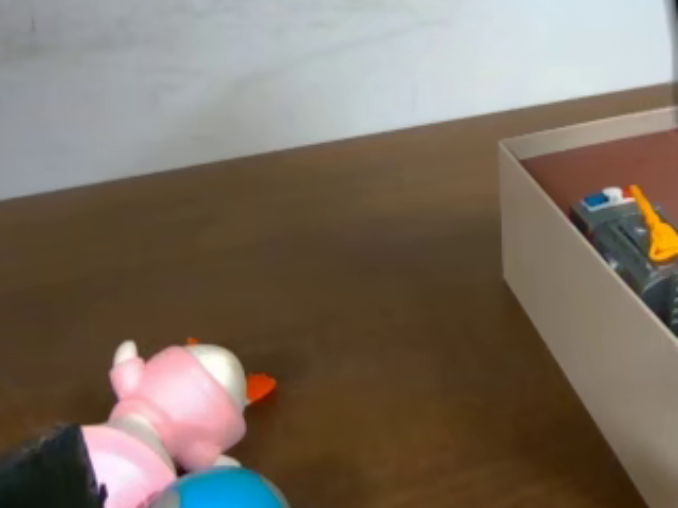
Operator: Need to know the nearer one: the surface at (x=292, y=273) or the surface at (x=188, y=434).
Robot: That's the surface at (x=188, y=434).
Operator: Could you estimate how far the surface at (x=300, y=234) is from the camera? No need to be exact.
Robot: Close to 50 cm.
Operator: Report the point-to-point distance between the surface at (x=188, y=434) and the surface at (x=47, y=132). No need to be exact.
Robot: approx 39 cm
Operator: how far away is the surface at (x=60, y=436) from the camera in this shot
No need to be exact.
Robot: Roughly 10 cm from the viewpoint.
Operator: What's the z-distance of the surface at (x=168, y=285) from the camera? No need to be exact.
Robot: Roughly 48 cm.
